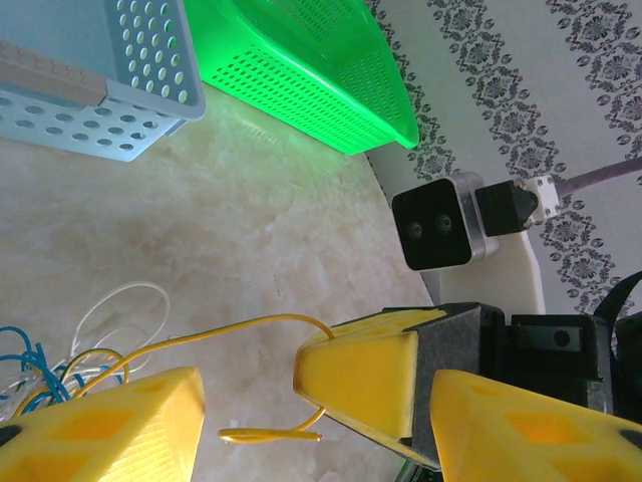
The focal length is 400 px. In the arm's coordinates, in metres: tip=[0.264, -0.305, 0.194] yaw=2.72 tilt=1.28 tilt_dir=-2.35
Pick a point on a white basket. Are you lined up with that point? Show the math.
White basket: pixel (78, 87)
Spot straight below the gripper: (32, 463)
Gap right in the image ≈ -0.070 m (measured parallel to the ground, though from here the point appears right of the landing spot)
Gap up in the image ≈ 0.143 m
Image right, in the arm's axes = (cos(yaw), sin(yaw)) = (cos(2.72), sin(2.72)) = (-0.912, 0.409)
Image up, in the arm's axes = (-sin(yaw), cos(yaw)) = (-0.409, -0.912)
Move = gap right · image right + gap up · image up = -0.070 · (-0.912, 0.409) + 0.143 · (-0.409, -0.912) = (0.005, -0.159) m
Target = tip + move = (0.264, -0.305) + (0.005, -0.159) = (0.269, -0.464) m
Length of the move = √(0.005² + (-0.159)²) = 0.159 m
Lined up (within 0.02 m)? 0.159 ≥ 0.02, so no
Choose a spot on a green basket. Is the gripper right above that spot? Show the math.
Green basket: pixel (353, 100)
Spot straight below the gripper: (32, 463)
Gap right in the image ≈ 0.128 m
Gap up in the image ≈ 0.337 m
Image right, in the arm's axes = (cos(yaw), sin(yaw)) = (cos(2.72), sin(2.72)) = (-0.912, 0.409)
Image up, in the arm's axes = (-sin(yaw), cos(yaw)) = (-0.409, -0.912)
Move = gap right · image right + gap up · image up = 0.128 · (-0.912, 0.409) + 0.337 · (-0.409, -0.912) = (-0.255, -0.255) m
Target = tip + move = (0.264, -0.305) + (-0.255, -0.255) = (0.009, -0.560) m
Length of the move = √((-0.255)² + (-0.255)²) = 0.361 m
Lined up (within 0.02 m)? 0.361 ≥ 0.02, so no
